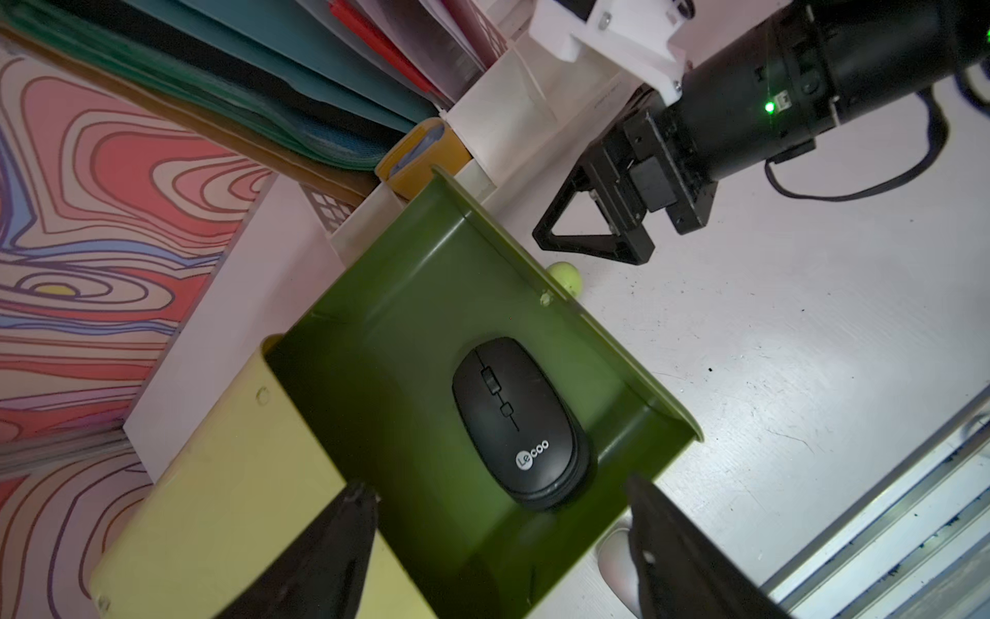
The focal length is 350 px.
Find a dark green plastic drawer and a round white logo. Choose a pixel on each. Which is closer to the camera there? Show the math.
Dark green plastic drawer: at (445, 287), depth ≈ 24.7 cm
Round white logo: at (524, 458), depth ≈ 19.1 cm
Depths: 19.1 < 24.7
Answer: round white logo
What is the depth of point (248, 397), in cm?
18.7
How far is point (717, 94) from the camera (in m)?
0.165
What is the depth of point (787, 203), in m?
0.311
